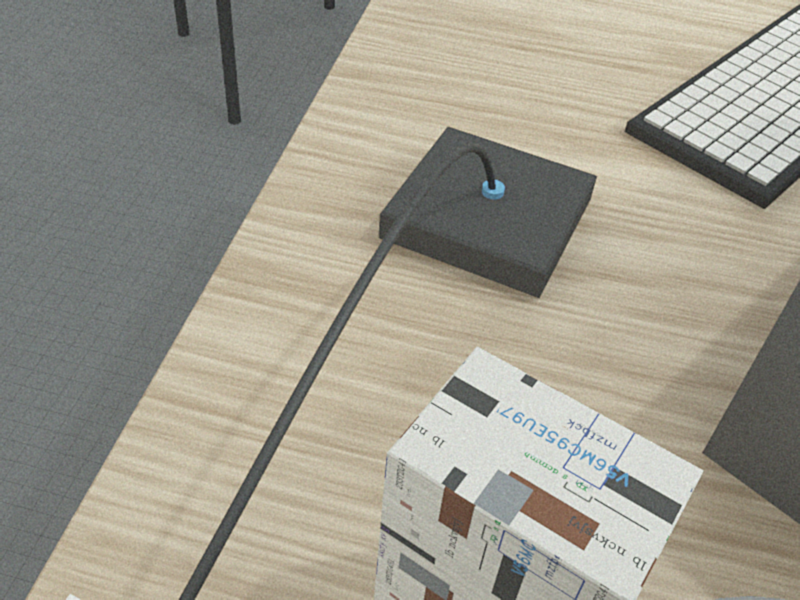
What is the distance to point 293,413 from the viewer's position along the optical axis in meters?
0.347

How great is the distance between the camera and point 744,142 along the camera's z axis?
0.697m

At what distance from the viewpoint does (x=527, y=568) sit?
30.5cm

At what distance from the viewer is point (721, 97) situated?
0.739m

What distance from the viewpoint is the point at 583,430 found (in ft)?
1.068

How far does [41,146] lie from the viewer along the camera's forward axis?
5.856 feet

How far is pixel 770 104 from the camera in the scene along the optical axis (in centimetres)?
73.6

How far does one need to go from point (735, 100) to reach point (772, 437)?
1.243 ft

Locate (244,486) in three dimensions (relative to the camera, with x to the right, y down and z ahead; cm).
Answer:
(-5.9, 7.1, 33.1)

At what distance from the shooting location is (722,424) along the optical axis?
487mm

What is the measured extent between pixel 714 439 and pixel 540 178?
0.753 ft

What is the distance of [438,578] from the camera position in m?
0.351

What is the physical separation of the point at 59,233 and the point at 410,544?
1.435 m

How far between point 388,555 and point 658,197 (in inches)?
16.13

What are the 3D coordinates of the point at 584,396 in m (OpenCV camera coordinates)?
(0.113, 0.059, 0.534)

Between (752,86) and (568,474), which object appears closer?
(568,474)

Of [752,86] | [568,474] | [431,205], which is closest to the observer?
[568,474]

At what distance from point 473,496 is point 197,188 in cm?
151.1

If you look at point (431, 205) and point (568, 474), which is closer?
point (568, 474)

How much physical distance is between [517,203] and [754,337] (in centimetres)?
18.1

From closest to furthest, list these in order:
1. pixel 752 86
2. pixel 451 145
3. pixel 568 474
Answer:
pixel 568 474
pixel 451 145
pixel 752 86

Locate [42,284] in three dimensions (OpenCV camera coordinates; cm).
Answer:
(-62.6, -2.7, 152.6)

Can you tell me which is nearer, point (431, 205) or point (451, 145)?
point (431, 205)
